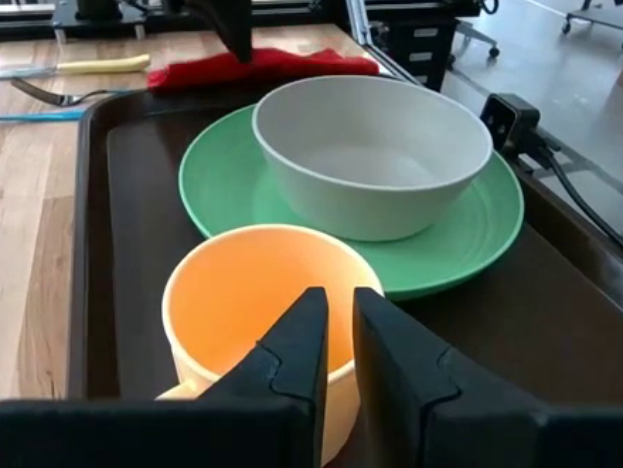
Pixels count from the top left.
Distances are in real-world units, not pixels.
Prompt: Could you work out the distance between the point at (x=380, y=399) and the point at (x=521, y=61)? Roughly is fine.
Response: 381 centimeters

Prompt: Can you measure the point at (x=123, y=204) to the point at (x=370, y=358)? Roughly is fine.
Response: 33 centimeters

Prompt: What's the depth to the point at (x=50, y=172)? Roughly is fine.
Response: 40 centimeters

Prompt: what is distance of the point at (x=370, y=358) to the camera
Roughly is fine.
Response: 9 centimeters

